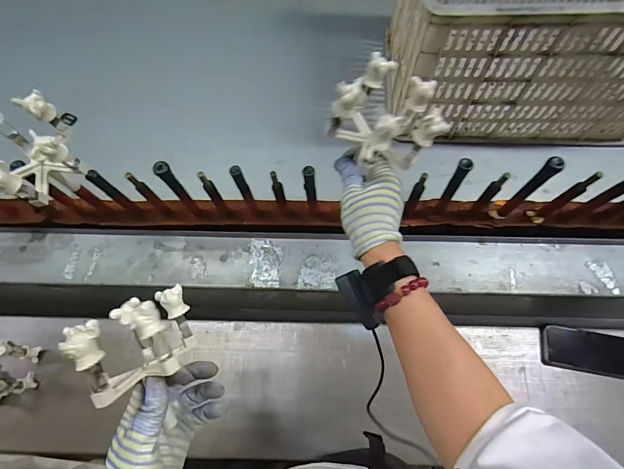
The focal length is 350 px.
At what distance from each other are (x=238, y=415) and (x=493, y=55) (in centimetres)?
72.7

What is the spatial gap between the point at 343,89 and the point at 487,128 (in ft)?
1.27

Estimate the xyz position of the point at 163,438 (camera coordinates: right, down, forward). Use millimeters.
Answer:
(-158, 217, 373)

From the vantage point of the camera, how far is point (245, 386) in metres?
0.68

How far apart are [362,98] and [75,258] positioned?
53.9 centimetres

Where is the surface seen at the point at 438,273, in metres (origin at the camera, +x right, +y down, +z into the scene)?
(0.208, 0.064, 0.580)

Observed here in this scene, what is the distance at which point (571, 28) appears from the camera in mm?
443

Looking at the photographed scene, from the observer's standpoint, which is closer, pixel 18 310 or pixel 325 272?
pixel 325 272

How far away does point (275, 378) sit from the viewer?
68.7 cm

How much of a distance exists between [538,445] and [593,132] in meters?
0.59

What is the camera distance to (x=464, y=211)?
0.58 m

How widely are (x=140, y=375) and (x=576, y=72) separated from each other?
680 millimetres

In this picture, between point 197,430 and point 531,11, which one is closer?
point 531,11

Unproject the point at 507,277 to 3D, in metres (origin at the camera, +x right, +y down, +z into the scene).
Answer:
(0.316, 0.068, 0.566)

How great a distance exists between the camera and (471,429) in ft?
0.94

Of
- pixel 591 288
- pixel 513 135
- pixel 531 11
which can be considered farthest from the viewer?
pixel 513 135

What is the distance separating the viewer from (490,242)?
1.943 feet

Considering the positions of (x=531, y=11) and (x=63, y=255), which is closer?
(x=531, y=11)

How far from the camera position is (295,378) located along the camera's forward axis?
2.256ft

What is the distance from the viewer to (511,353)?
0.69m

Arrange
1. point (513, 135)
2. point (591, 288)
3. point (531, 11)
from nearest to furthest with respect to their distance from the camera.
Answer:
point (531, 11)
point (591, 288)
point (513, 135)

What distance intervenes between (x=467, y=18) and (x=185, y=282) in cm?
54.6

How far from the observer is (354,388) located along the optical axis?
68.1 cm
